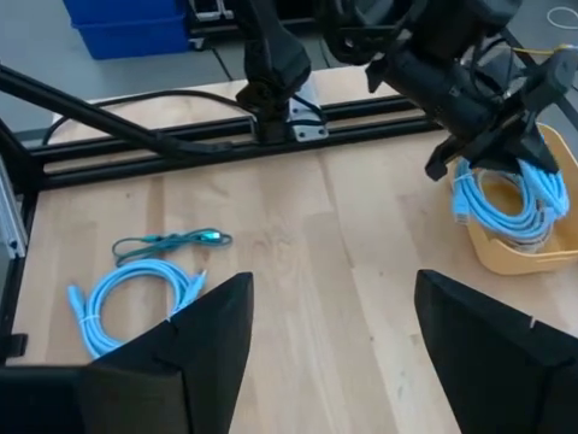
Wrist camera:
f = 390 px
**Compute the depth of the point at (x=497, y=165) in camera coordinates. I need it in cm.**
Around 41.6 cm

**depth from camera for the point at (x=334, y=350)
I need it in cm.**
Around 44.9 cm

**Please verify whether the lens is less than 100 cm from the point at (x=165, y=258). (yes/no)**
Yes

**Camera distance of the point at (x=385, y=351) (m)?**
Around 0.448 m

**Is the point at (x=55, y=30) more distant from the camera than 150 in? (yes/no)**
No

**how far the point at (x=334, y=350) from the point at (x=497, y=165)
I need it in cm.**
Around 27.3 cm

